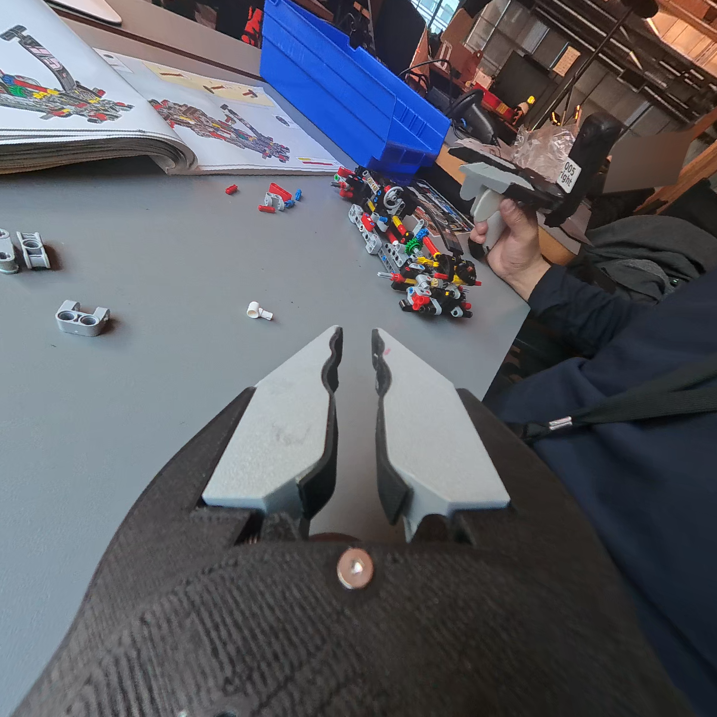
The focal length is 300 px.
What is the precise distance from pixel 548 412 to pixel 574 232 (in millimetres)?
584

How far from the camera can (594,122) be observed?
347 millimetres

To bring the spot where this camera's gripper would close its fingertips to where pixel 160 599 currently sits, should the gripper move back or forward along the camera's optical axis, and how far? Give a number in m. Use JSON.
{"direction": "back", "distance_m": 0.106}

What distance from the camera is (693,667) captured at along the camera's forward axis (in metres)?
0.139

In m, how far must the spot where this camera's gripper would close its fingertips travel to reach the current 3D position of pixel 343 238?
0.203

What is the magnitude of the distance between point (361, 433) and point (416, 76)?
44.36 inches

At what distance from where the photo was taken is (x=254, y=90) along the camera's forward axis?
43.6cm

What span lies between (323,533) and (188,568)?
0.334ft

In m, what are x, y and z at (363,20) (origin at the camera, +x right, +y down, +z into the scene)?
(0.042, -2.816, 2.505)

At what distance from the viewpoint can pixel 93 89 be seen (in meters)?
0.227

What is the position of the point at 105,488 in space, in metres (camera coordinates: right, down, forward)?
(-0.098, 0.050, 0.116)

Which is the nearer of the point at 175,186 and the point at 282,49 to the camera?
the point at 175,186

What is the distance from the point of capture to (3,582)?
0.092m

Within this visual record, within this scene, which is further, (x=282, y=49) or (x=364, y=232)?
(x=282, y=49)

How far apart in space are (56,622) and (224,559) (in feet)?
0.310

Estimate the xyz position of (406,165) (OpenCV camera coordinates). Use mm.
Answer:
(86, -347, 542)

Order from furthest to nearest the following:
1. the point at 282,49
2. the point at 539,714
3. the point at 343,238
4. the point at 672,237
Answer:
the point at 672,237, the point at 282,49, the point at 343,238, the point at 539,714

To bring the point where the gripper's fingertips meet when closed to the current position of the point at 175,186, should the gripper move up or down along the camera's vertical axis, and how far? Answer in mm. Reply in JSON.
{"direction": "up", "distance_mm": 123}

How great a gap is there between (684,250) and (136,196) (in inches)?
49.99

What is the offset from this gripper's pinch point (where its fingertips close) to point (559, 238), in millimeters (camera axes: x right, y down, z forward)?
(372, -208, 405)

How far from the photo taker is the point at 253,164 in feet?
1.012

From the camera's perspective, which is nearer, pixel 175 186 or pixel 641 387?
pixel 641 387

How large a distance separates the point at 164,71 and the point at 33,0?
11.5cm

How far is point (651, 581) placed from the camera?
0.157 meters

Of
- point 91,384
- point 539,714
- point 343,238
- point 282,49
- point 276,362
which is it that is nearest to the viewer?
point 539,714

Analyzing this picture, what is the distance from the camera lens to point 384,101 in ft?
1.357

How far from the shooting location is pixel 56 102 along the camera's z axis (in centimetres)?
20.4
